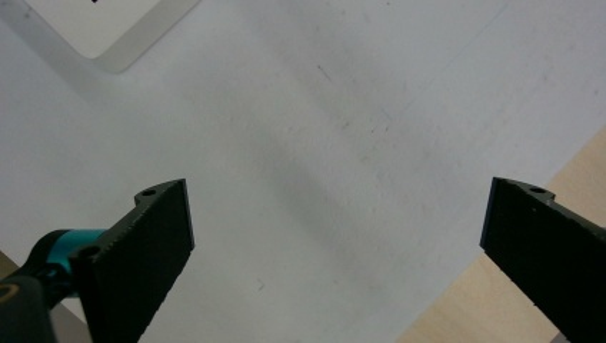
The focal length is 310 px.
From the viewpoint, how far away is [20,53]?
199 mm

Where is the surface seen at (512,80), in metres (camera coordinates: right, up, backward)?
(0.158, 0.068, -0.232)

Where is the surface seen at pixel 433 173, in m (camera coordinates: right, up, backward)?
(0.096, -0.002, -0.228)

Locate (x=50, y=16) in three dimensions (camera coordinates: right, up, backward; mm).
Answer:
(-141, 87, -173)

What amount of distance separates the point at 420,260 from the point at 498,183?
153mm

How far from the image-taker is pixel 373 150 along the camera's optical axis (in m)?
0.22

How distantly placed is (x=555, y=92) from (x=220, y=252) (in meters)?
0.28

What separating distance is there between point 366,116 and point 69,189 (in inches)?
8.15

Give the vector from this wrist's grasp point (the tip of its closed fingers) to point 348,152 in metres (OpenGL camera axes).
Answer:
(0.023, 0.020, -0.109)

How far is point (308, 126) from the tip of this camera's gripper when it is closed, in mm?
112

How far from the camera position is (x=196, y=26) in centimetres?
20.8

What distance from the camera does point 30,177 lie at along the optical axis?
201 millimetres

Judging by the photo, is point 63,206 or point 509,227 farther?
point 63,206

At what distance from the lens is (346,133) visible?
8.69 inches

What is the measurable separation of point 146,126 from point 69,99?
5.2 cm

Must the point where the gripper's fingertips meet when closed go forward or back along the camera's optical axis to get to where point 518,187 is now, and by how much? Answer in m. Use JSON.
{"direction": "back", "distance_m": 0.028}

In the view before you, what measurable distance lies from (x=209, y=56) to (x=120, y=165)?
94mm

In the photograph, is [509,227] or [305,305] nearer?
[509,227]

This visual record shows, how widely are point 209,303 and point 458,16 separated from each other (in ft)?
0.90

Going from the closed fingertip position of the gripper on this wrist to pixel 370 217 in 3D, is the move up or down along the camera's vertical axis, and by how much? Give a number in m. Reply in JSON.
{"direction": "down", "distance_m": 0.027}

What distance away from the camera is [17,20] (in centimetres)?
19.8

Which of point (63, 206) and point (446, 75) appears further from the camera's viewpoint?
point (446, 75)

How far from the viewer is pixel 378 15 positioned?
0.723ft

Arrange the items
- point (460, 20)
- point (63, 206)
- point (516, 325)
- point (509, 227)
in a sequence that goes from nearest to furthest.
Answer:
1. point (509, 227)
2. point (63, 206)
3. point (460, 20)
4. point (516, 325)

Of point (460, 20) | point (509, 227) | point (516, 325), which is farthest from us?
point (516, 325)

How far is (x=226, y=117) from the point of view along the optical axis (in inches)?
8.36

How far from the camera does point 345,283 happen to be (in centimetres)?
22.4
